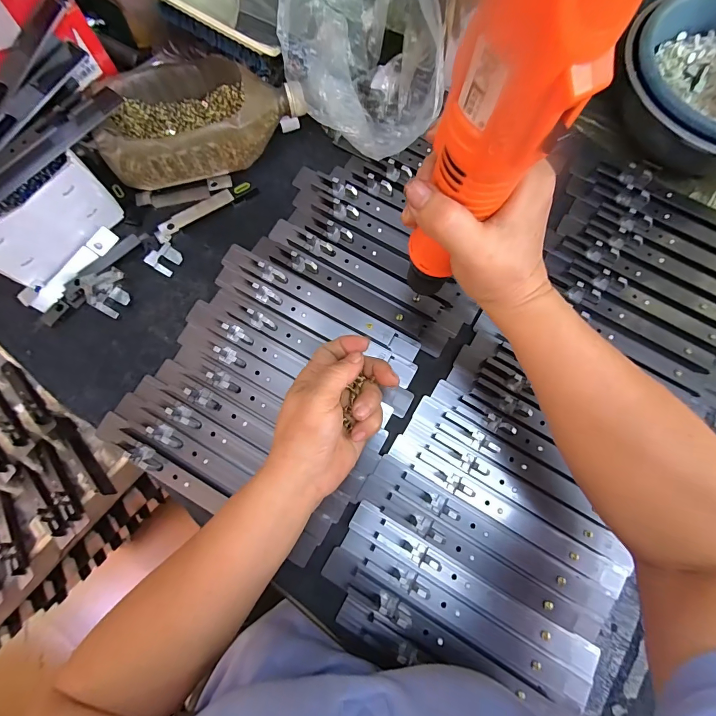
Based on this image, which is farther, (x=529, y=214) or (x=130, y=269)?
(x=130, y=269)

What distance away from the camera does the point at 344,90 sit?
36.7 cm

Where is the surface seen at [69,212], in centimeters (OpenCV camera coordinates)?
(-26.9, -13.6, 34.8)

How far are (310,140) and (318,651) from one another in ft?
1.664

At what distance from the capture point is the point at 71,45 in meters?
0.334

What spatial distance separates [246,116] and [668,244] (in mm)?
442

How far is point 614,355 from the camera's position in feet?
0.705

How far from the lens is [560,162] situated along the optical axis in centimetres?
42.5

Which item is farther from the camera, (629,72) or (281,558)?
(629,72)

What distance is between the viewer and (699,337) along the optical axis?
1.176 feet

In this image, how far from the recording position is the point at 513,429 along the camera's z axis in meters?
0.319

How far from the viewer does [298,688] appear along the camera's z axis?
222 millimetres

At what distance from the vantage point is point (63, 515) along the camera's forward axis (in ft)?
1.902

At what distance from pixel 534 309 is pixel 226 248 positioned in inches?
12.03

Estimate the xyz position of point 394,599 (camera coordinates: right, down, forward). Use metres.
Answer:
(0.028, 0.190, 0.293)

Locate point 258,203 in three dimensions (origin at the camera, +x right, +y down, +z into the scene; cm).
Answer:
(-10.7, -16.6, 40.1)

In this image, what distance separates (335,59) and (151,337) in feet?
1.049

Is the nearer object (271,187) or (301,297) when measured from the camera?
(301,297)

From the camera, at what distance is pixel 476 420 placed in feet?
1.096

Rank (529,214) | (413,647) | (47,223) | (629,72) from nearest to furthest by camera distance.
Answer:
(529,214), (413,647), (47,223), (629,72)

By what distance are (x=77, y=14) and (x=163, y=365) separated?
0.369 metres

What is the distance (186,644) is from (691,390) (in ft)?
1.500

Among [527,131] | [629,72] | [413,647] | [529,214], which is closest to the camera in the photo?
[527,131]
